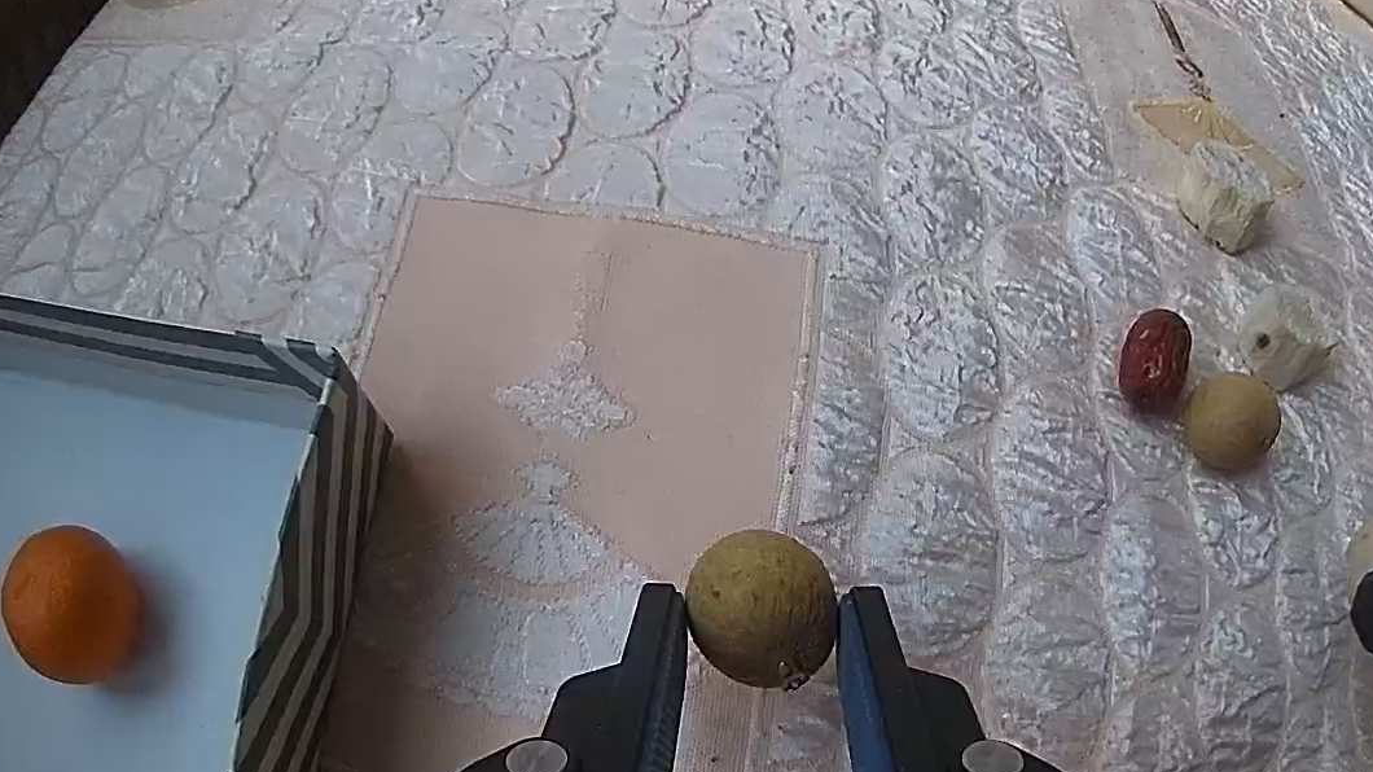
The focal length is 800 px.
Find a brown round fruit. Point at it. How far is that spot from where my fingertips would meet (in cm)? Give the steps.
Where the fingertips would meet: pixel (754, 633), depth ≈ 13.1 cm
Brown round fruit: pixel (763, 609), depth ≈ 11.5 cm
Forward = object depth − fingertip depth = 11.5 − 13.1 = -1.6 cm
Right of the fingertips ≈ 0.1 cm
Down from the fingertips ≈ -0.8 cm
Distance = √(forward² + right² + down²) = √((-1.6)² + 0.1² + (-0.8)²) = 1.8 cm
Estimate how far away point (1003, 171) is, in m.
0.209
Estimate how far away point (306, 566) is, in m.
0.116
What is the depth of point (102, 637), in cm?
11.1
